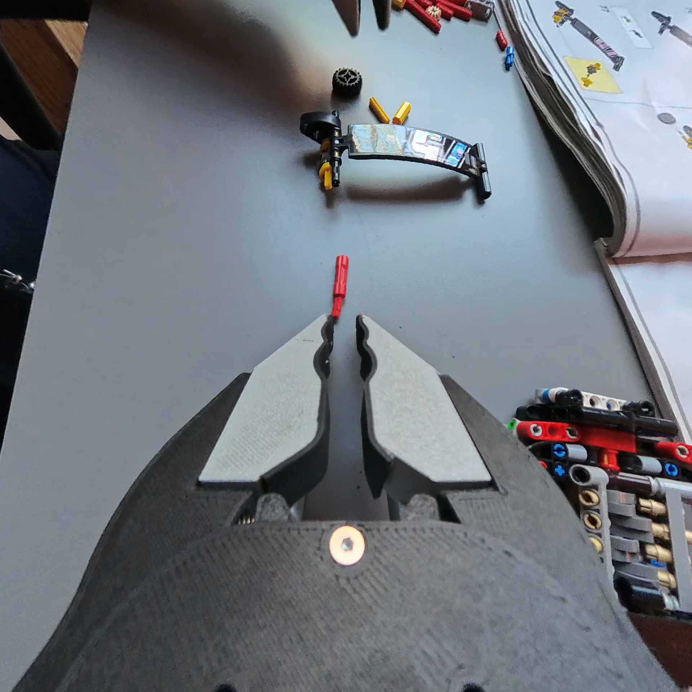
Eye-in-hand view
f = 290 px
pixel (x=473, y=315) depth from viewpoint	16.6 centimeters
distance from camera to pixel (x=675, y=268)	17.8 centimeters
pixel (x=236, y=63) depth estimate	20.8 centimeters
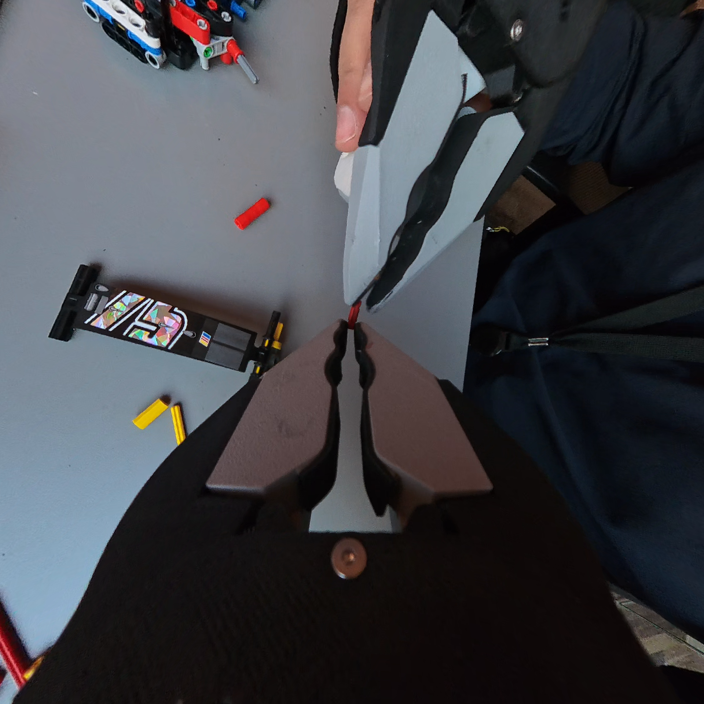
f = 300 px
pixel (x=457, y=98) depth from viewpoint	11.0 centimeters
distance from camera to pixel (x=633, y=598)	22.9 centimeters
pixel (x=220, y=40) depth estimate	17.3 centimeters
